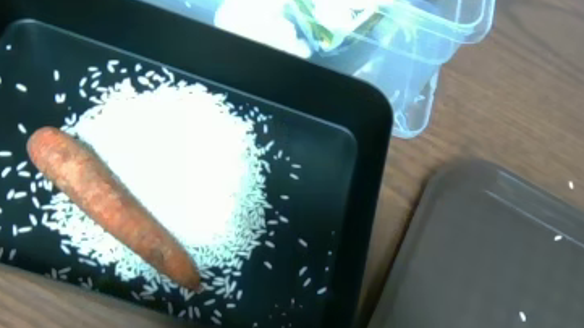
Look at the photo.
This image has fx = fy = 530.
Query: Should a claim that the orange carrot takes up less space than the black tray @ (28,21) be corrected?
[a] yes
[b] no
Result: b
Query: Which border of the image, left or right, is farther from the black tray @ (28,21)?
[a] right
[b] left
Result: a
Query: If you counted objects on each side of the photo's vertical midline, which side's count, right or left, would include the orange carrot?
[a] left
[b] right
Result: a
